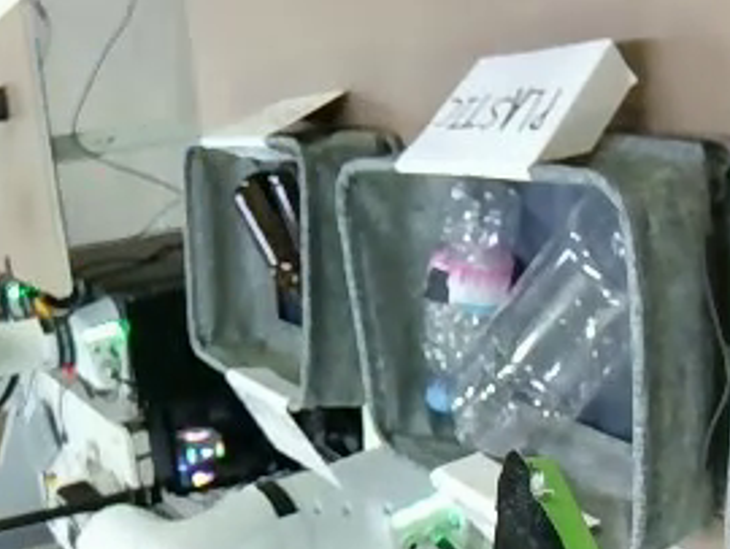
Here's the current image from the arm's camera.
Operator: Tell me how far it is between the point at (679,39) and the point at (71,288). Answer in mm. Roughly is fine. Leave out the unit.
Robot: 1630
Operator: Which of the point at (71,288) and the point at (666,304) is at the greater distance from the camera?
Robot: point at (71,288)
Operator: Check whether the distance from the camera to the point at (566,14) is below 300 mm.
Robot: no
